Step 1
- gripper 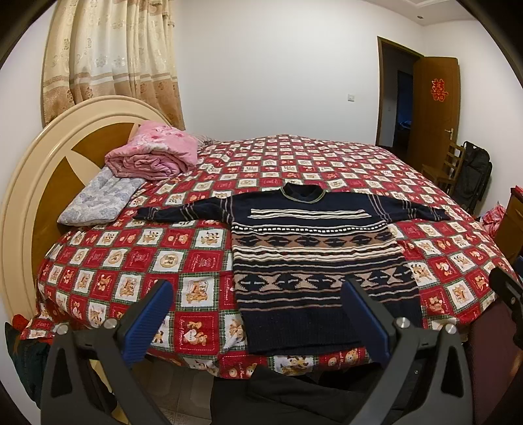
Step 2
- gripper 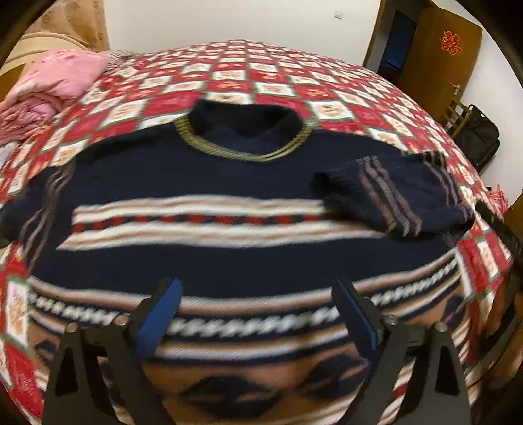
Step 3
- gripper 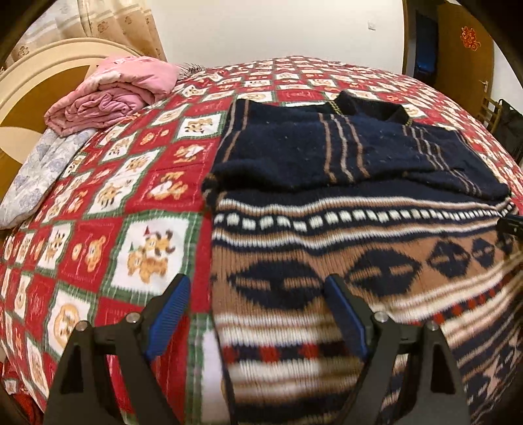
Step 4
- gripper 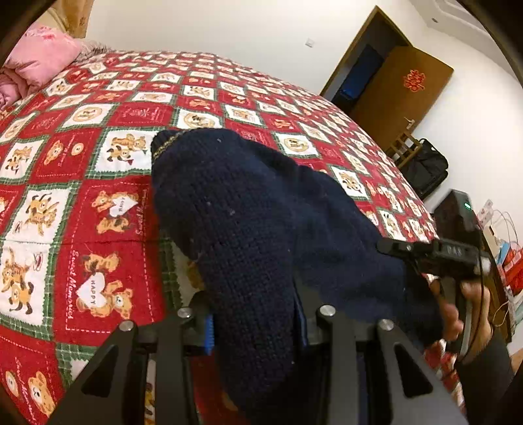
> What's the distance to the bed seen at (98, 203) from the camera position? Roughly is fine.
14 cm
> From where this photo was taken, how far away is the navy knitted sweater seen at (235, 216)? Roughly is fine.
10 cm
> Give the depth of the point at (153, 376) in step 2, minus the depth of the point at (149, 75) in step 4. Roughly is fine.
-28 cm
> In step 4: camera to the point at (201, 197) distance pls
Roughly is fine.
10 cm
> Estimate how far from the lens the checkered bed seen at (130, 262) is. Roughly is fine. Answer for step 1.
46 cm
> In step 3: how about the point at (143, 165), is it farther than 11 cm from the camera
yes
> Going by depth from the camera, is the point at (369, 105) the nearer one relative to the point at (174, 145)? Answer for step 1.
no
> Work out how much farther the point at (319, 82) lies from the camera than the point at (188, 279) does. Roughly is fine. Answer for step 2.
29 cm
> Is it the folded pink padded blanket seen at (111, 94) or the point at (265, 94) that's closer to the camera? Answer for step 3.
the point at (265, 94)
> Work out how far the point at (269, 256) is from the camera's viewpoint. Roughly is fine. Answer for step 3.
13 cm
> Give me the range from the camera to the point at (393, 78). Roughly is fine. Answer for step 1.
269 cm
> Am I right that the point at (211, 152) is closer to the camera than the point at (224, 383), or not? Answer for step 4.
no
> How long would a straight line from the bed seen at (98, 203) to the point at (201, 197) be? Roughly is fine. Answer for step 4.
13 cm
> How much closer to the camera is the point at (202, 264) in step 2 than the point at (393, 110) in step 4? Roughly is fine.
162 cm
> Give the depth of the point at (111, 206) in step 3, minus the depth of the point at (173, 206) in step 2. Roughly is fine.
3 cm
